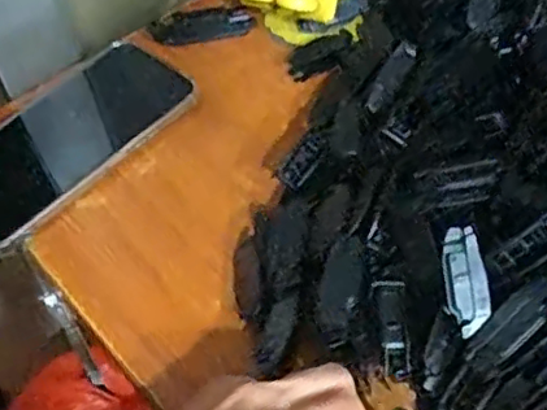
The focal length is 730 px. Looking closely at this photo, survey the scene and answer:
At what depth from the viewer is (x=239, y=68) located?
50.3 centimetres

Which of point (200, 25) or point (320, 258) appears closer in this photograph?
point (320, 258)

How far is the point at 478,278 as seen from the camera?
32.3cm

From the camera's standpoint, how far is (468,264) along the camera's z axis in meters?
0.323

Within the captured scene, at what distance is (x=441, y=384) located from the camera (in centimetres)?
32.4

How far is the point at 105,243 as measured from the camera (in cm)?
41.9

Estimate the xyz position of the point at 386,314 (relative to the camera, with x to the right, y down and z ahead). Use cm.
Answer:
(5.4, 5.2, 34.6)

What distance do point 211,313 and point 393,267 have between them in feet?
0.328

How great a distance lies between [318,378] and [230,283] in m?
0.103

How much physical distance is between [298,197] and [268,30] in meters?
0.168

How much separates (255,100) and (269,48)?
0.167 ft

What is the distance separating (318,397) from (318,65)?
0.856 ft

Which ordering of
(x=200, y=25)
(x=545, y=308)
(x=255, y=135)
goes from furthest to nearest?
(x=200, y=25) > (x=255, y=135) > (x=545, y=308)

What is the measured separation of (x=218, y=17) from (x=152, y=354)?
0.252m

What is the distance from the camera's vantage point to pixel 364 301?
13.88 inches

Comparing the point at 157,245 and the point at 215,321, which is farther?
the point at 157,245

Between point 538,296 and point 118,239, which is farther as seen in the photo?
point 118,239

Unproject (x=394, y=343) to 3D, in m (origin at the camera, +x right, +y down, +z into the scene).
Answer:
(0.056, 0.065, 0.340)

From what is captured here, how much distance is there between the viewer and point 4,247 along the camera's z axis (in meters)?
0.405

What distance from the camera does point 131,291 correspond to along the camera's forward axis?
401mm

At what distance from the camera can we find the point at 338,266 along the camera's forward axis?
365 mm

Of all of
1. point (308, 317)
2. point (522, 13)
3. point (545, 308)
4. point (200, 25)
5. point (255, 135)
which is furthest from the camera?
point (200, 25)

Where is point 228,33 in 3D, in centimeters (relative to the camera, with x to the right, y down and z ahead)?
(-3.3, -12.3, 52.0)
